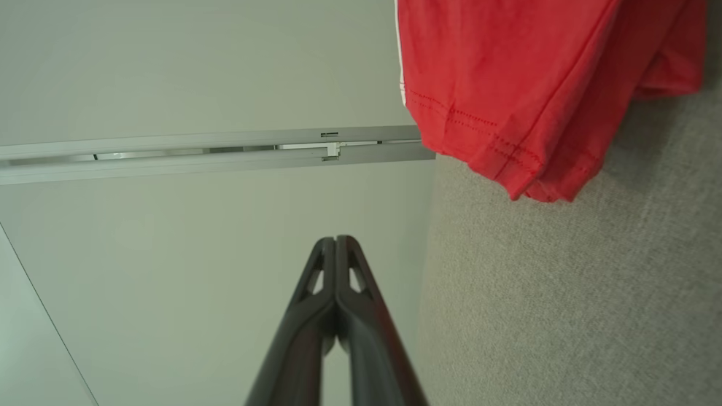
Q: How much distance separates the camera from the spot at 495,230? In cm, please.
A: 27.0 cm
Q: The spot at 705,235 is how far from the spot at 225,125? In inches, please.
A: 22.8 in
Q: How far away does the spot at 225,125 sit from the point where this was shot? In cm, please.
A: 57.9 cm
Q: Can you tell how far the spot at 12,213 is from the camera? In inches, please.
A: 23.6 in
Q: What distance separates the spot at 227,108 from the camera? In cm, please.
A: 57.0 cm
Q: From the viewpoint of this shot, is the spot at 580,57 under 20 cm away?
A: yes
